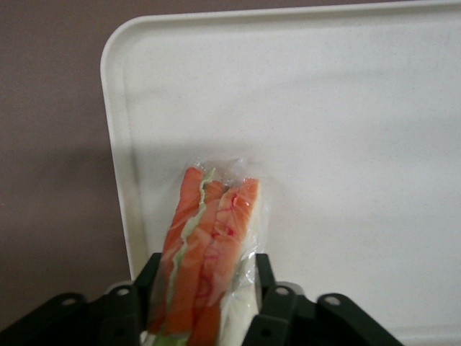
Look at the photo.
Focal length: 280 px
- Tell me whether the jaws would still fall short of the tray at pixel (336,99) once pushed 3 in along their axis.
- no
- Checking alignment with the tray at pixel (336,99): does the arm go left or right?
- I'd say right.
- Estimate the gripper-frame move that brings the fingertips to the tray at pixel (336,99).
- Go 3.4 in to the right, 3.9 in up and 1.9 in forward.
